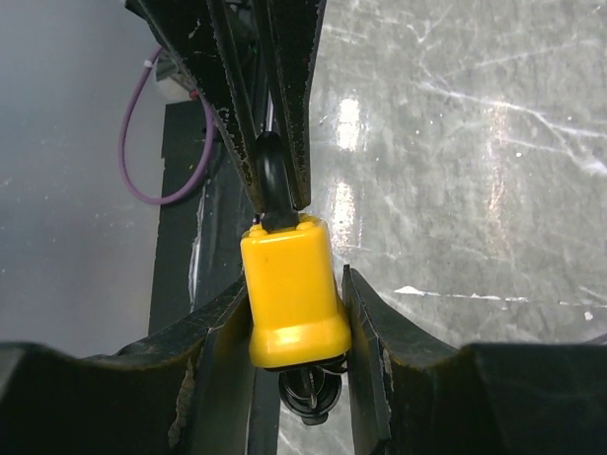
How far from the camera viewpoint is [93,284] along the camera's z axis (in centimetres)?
45.8

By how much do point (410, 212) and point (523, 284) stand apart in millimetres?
112

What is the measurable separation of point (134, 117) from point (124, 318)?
0.237 meters

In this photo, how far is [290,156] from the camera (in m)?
0.113

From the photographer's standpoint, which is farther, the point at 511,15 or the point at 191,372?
the point at 511,15

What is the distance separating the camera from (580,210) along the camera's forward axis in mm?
309

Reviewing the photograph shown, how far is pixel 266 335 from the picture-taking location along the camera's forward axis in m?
0.102

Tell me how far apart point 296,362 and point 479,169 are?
300 millimetres

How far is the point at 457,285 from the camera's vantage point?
1.091ft

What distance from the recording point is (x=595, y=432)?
0.093ft

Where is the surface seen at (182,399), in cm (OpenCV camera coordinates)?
(-2.0, 2.8, 6.4)

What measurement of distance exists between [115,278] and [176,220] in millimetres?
101

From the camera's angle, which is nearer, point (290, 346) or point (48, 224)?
point (290, 346)

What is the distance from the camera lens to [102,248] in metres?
0.461

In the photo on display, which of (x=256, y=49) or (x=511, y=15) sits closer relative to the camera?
(x=511, y=15)

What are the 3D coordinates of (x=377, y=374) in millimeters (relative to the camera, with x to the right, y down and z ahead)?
(12, 24, 62)

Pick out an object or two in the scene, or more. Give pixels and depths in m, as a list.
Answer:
- shackle [271, 177]: 0.108 m
- black-headed key [310, 394]: 0.119 m

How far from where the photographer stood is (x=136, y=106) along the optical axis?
474 mm
